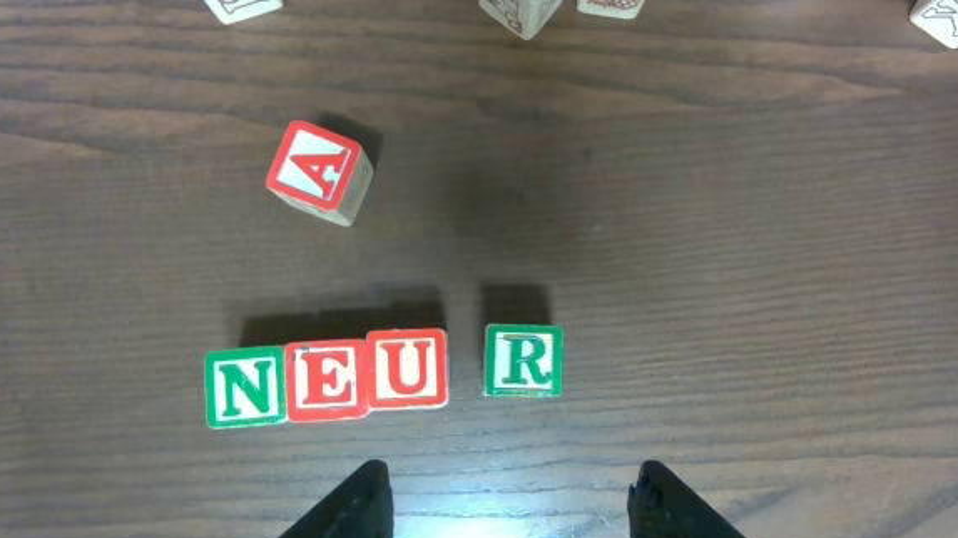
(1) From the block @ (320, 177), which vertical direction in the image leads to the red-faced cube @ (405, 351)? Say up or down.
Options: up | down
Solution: down
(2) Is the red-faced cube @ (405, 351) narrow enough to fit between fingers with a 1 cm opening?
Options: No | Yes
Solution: No
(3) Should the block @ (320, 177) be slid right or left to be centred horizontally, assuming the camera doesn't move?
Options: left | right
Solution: right
